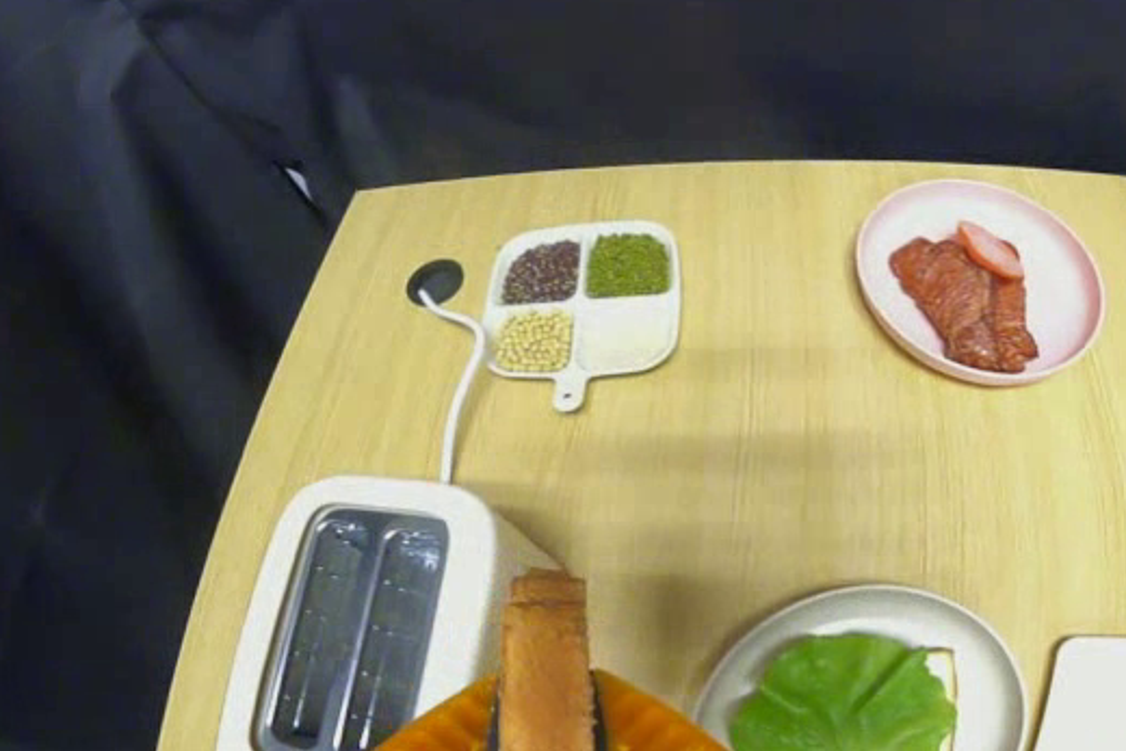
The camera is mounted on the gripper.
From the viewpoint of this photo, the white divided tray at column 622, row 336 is 53.4 cm away.
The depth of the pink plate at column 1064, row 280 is 46.4 cm.
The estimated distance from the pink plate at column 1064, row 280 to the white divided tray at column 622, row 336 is 37.5 cm.
